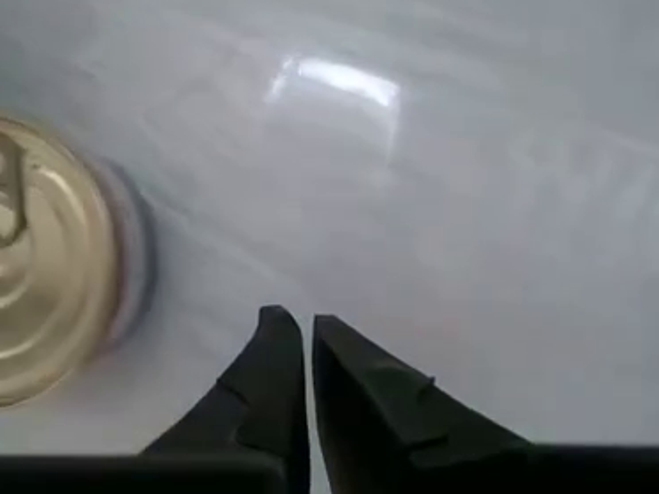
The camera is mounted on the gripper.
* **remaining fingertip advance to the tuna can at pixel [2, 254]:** 6 centimeters.
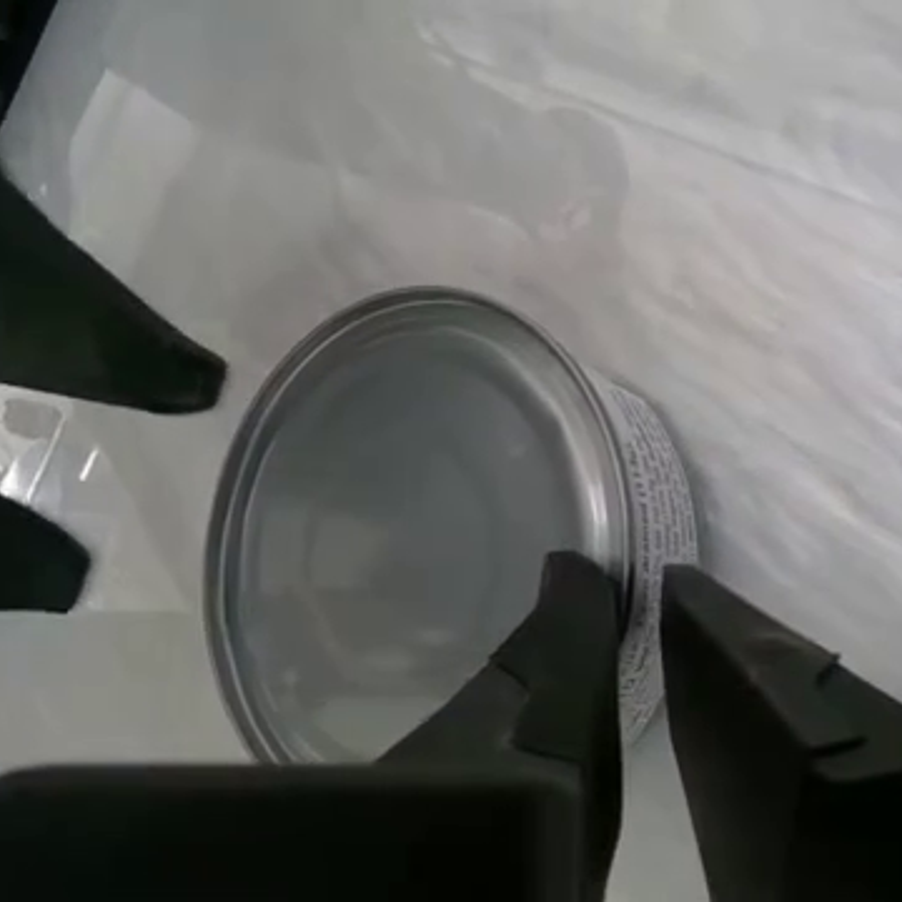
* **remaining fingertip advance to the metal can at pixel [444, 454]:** 3 centimeters.
